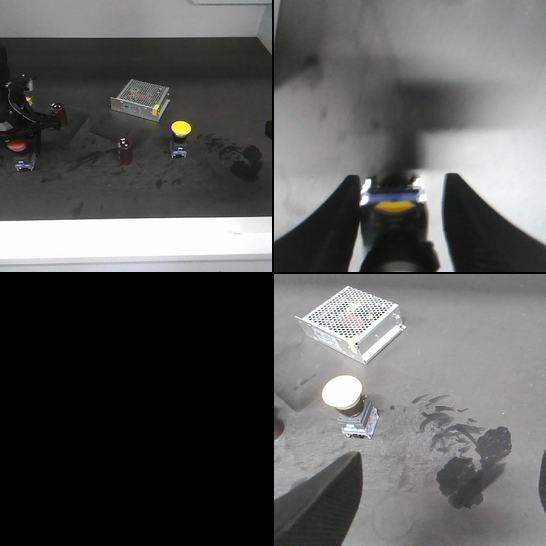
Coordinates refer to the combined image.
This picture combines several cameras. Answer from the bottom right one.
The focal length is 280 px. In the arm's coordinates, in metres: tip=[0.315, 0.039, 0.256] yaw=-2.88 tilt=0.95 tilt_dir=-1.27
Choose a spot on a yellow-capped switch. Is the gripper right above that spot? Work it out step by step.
Yellow-capped switch: pixel (351, 405)
Spot straight below the gripper: (459, 536)
Error right in the picture ≈ -0.109 m
Error up in the picture ≈ 0.114 m
Picture right, in the arm's axes = (cos(yaw), sin(yaw)) = (cos(-2.88), sin(-2.88)) = (-0.966, -0.259)
Picture up, in the arm's axes = (-sin(yaw), cos(yaw)) = (0.259, -0.966)
Move = error right × picture right + error up × picture up = -0.109 × (-0.966, -0.259) + 0.114 × (0.259, -0.966) = (0.135, -0.082) m
Target = tip + move = (0.315, 0.039) + (0.135, -0.082) = (0.450, -0.043) m
Distance to move = √(0.135² + (-0.082)²) = 0.158 m
Lined up (within 0.02 m)? 0.158 ≥ 0.02, so no
